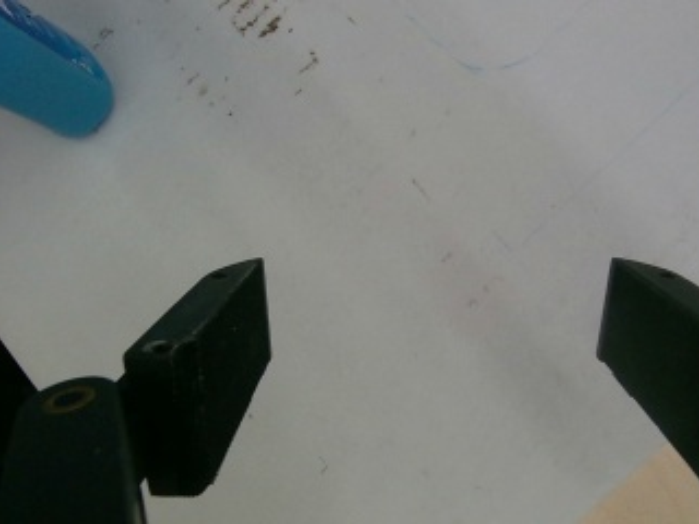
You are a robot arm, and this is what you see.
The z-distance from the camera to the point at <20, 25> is 9.0 inches.
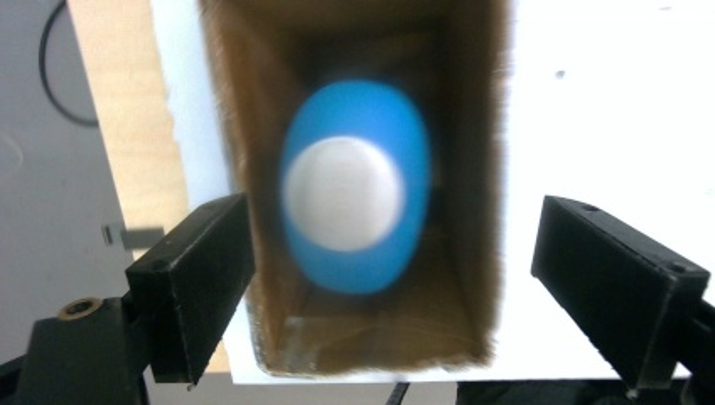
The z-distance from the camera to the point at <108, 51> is 12.2 inches.
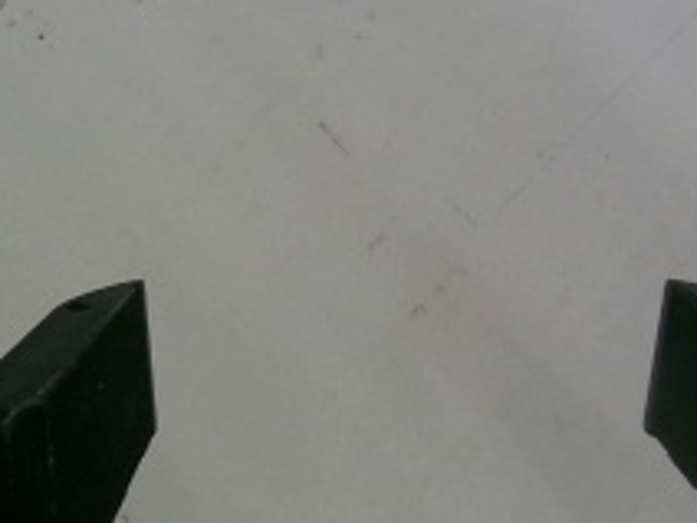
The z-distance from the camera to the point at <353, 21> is 10.1 inches.
